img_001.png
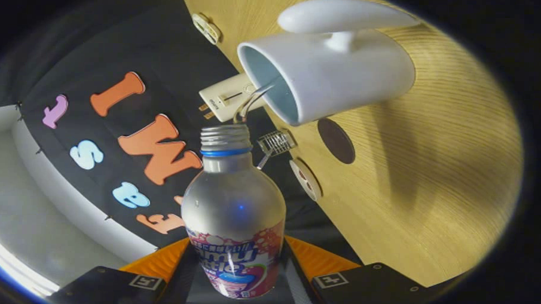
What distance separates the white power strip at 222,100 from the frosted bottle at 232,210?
Roughly 44.0cm.
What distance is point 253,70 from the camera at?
Roughly 12.4cm.
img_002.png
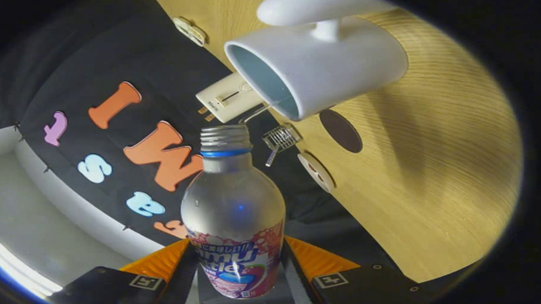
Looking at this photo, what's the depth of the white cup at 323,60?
Roughly 7.3cm.
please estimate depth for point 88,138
Roughly 65.5cm.
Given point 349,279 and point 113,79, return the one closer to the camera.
Point 349,279.
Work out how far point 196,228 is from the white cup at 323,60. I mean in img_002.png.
Roughly 11.1cm.
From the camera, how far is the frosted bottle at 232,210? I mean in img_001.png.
Roughly 9.0cm.
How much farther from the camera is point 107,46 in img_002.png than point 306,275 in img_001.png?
43.8cm.
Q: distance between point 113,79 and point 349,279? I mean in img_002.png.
Roughly 99.5cm.
